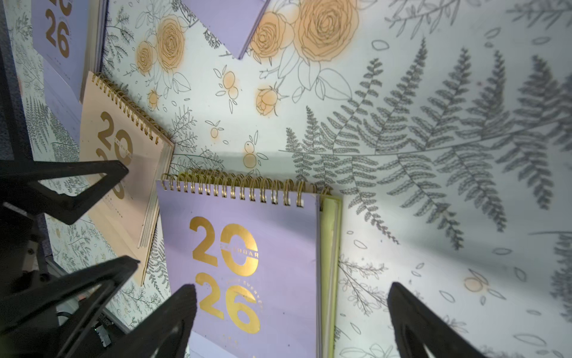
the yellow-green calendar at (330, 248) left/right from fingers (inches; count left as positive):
-1
